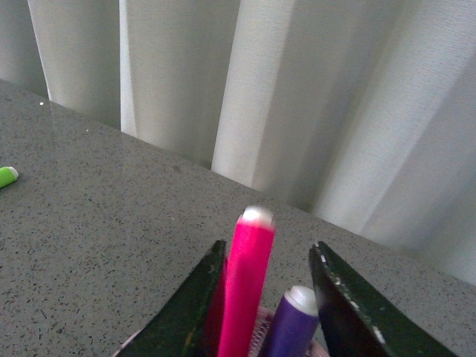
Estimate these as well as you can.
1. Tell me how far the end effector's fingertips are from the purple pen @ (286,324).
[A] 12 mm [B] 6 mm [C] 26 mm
C
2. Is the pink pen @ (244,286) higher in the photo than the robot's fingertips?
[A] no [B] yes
A
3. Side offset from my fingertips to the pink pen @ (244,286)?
6 mm left
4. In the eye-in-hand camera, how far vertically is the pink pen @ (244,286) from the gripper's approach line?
13 mm down
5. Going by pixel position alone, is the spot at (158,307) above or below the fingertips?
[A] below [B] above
A
